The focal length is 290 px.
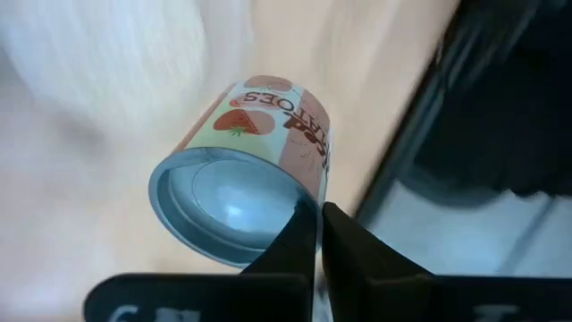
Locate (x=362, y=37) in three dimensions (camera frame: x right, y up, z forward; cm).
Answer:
(5.7, 9.7, 22.1)

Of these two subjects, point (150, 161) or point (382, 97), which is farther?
point (382, 97)

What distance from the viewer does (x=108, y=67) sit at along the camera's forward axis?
0.175 metres

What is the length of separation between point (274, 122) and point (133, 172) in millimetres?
153

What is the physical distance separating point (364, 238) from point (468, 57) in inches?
9.34

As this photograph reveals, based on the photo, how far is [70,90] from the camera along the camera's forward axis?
0.566ft

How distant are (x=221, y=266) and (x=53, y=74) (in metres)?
0.184

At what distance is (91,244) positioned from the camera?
0.218 metres

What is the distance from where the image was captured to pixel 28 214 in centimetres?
20.0

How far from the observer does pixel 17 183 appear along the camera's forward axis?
19.3cm

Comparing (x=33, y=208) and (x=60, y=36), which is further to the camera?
(x=33, y=208)

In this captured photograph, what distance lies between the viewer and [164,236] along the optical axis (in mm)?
231

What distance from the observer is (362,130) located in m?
0.246

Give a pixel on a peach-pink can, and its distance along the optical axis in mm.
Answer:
(246, 170), 114 mm

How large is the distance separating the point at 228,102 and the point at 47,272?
0.217 meters

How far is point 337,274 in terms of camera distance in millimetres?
77

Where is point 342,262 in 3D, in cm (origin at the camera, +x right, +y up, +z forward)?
(1.4, -2.5, 7.2)

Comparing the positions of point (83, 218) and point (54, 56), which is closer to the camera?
point (54, 56)
